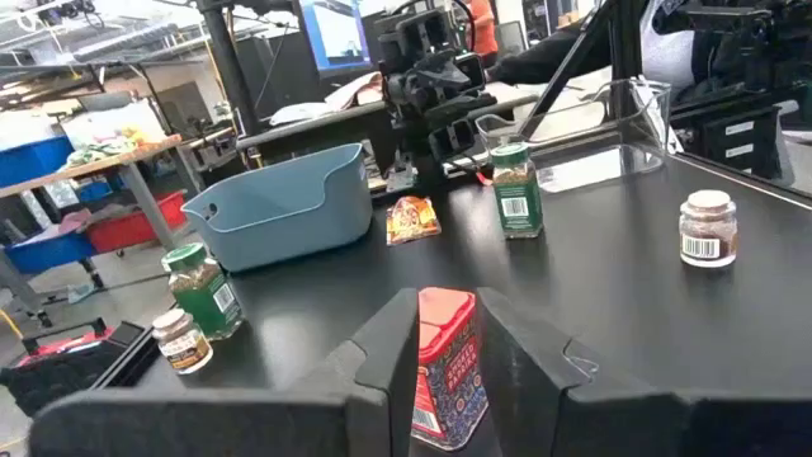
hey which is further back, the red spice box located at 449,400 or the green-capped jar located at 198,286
The green-capped jar
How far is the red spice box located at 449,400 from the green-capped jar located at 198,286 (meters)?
0.327 meters
